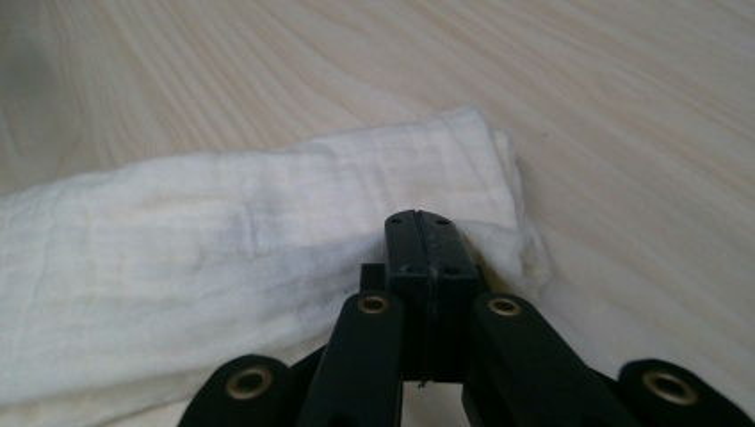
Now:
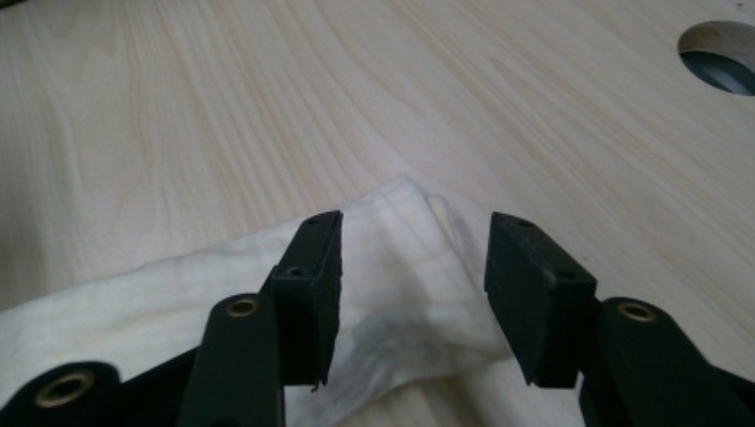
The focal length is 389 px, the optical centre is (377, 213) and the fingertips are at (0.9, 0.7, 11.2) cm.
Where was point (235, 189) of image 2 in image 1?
[183, 130]
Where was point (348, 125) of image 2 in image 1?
[294, 57]
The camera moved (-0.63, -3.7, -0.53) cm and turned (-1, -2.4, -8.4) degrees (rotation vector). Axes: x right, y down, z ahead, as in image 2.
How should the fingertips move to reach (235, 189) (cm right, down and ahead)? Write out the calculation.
In image 1: (183, 130)
Lens distortion: small
Without the rotation = (183, 130) rotated by (1, 2.4, 8.4) degrees = (216, 99)
Disparity in y = 99 - 189 = -90 px
Pixels from centre = 99 - 213 = -114 px
Depth = (focal length · move down - pixels from centre · move ahead) / disparity = (389 · (-3.7) - (-114) · (-0.53)) / (-90) = (-1439.3 - 60.42) / (-90) = -1499.72 / (-90) = 16.7 cm
Right of the camera = (x - centre x) · depth / focal length = (235 - 377) · 16.7 / 389 = -6.1 cm
Down from the camera = (y - centre y) · depth / focal length = (189 - 213) · 16.7 / 389 = -1.0 cm
Offset = (right, down, depth) - fingertips = (-6.1, -1.0, 16.7) - (0.9, 0.7, 11.2) = (-7.0, -1.7, 5.5) cm
Between the fingers? no
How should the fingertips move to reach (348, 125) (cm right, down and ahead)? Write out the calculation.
In image 1: (294, 57)
Lens distortion: small
Without the rotation = (294, 57) rotated by (1, 2.4, 8.4) degrees = (334, 41)
Disparity in y = 41 - 125 = -84 px
Pixels from centre = 41 - 213 = -172 px
Depth = (focal length · move down - pixels from centre · move ahead) / disparity = (389 · (-3.7) - (-172) · (-0.53)) / (-84) = (-1439.3 - 91.16) / (-84) = -1530.46 / (-84) = 18.2 cm
Right of the camera = (x - centre x) · depth / focal length = (348 - 377) · 18.2 / 389 = -1.4 cm
Down from the camera = (y - centre y) · depth / focal length = (125 - 213) · 18.2 / 389 = -4.1 cm
Offset = (right, down, depth) - fingertips = (-1.4, -4.1, 18.2) - (0.9, 0.7, 11.2) = (-2.3, -4.8, 7.0) cm
Between the fingers? no
